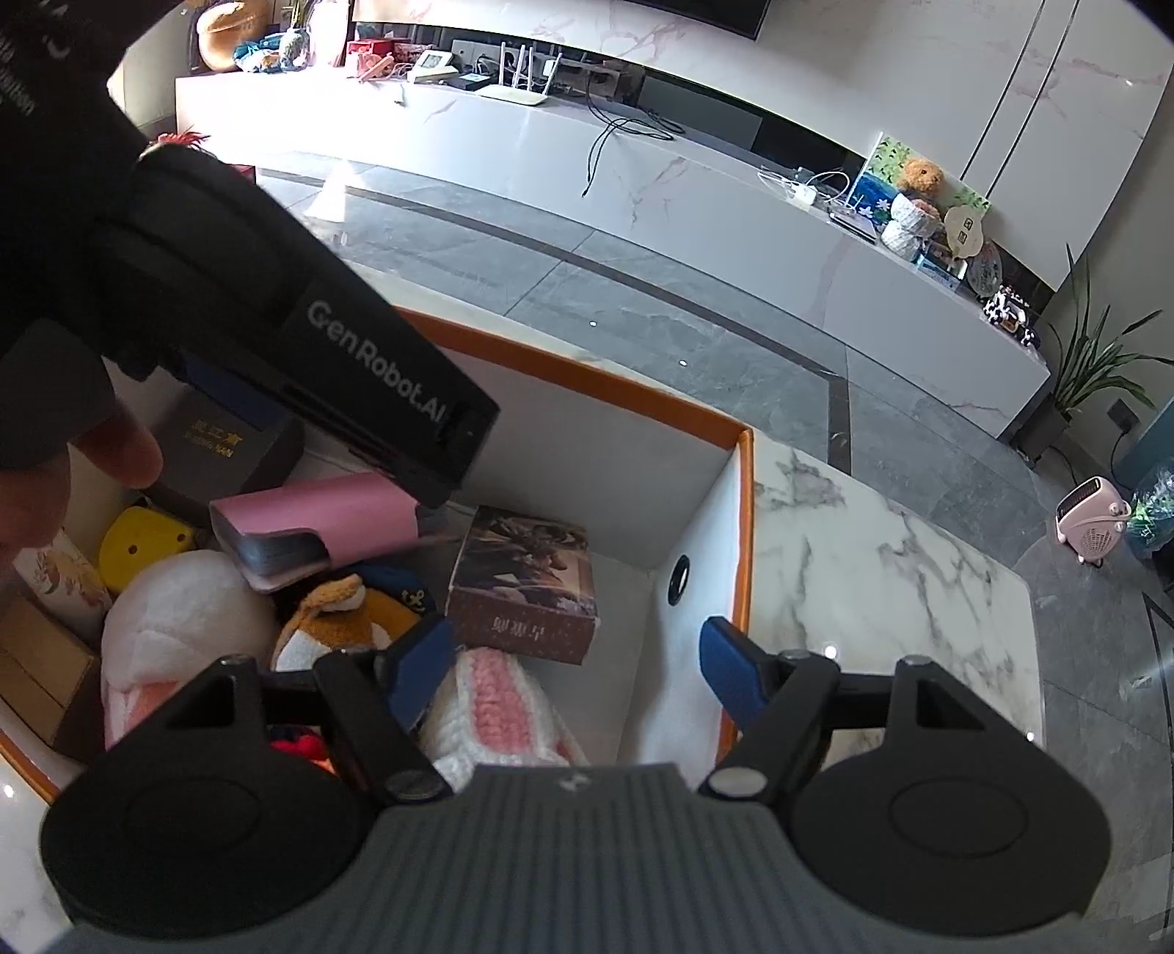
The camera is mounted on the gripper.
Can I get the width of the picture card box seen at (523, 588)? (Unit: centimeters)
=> 5.5 centimeters
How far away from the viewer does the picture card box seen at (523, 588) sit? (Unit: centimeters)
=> 20.3 centimeters
